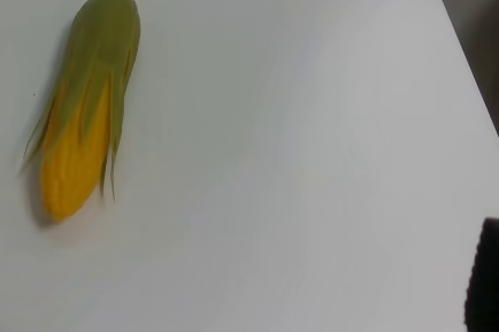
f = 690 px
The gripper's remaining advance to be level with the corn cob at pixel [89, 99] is 289 mm.
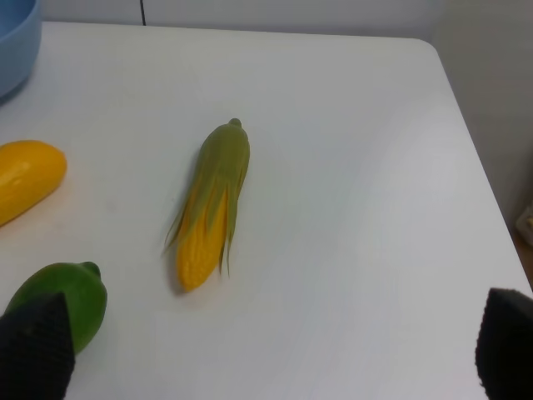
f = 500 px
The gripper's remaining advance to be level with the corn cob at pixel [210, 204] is 289 mm.
